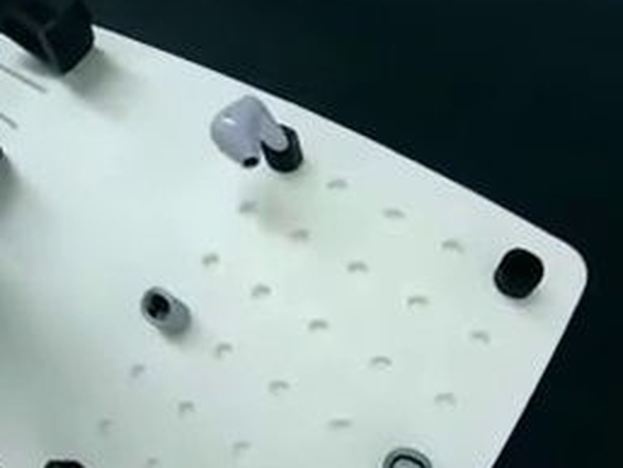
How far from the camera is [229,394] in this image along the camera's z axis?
13.7 centimetres

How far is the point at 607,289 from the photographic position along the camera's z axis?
5.47 inches

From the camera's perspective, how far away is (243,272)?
151mm

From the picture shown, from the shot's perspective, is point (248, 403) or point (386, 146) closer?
point (248, 403)

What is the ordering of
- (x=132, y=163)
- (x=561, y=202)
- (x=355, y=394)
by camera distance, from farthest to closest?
(x=132, y=163) → (x=561, y=202) → (x=355, y=394)

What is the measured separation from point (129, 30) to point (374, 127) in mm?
131

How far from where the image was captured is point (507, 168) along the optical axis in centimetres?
16.0

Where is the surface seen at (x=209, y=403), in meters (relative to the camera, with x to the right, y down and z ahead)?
(-0.030, 0.047, 0.137)

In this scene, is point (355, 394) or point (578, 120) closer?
point (355, 394)

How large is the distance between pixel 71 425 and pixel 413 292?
11.3 centimetres

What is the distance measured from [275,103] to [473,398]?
117 millimetres

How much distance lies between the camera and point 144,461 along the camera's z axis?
13.2 centimetres

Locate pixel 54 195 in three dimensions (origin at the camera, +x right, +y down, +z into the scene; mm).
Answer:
(-97, -17, 176)

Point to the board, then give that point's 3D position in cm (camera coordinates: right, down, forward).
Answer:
[328,311], at (0.5, 2.2, 14.2)

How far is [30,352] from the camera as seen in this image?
15.2cm

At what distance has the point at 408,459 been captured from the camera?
0.386ft

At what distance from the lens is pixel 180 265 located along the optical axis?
0.15m

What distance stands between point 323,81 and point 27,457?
6.56 inches
